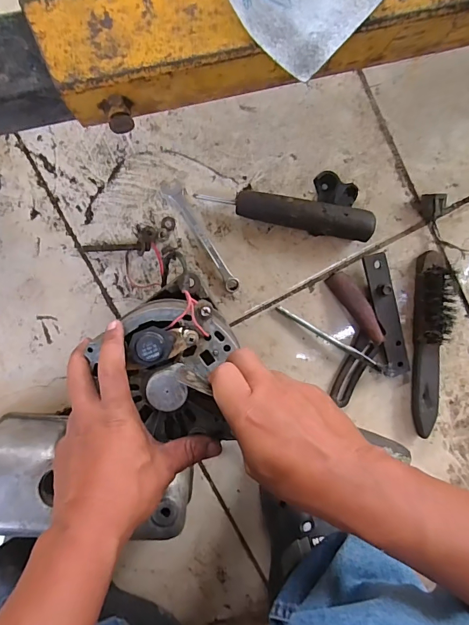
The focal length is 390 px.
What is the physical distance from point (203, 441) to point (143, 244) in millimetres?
242

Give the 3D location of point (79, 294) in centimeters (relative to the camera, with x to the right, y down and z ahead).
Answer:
(-18.9, -2.2, 47.6)

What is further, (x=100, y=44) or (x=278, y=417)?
(x=100, y=44)

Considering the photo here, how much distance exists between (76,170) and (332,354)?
386 mm

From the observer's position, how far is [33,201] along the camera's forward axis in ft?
1.52

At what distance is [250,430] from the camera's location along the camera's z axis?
0.26 metres

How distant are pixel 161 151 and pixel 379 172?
0.888 ft

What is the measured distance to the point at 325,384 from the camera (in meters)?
0.51

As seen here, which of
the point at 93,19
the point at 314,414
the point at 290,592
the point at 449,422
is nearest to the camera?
the point at 314,414

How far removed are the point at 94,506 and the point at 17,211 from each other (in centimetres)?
36.0

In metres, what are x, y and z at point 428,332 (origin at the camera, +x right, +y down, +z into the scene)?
(0.239, 0.025, 0.482)

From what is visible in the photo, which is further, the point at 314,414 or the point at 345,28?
the point at 345,28

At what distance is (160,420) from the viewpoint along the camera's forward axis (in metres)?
0.34

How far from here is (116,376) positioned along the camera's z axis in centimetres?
30.2

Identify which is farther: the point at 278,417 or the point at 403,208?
the point at 403,208

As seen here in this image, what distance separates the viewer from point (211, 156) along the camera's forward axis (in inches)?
18.65

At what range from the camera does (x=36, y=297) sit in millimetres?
472

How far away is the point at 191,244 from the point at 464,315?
370 mm

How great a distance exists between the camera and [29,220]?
1.523 feet

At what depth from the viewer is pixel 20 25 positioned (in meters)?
0.30

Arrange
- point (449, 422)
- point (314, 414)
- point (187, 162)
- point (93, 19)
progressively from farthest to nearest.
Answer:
point (449, 422) → point (187, 162) → point (93, 19) → point (314, 414)

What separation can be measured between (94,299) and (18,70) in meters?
0.25

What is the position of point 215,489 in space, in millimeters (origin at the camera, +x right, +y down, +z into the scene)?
(-25, 230, 510)
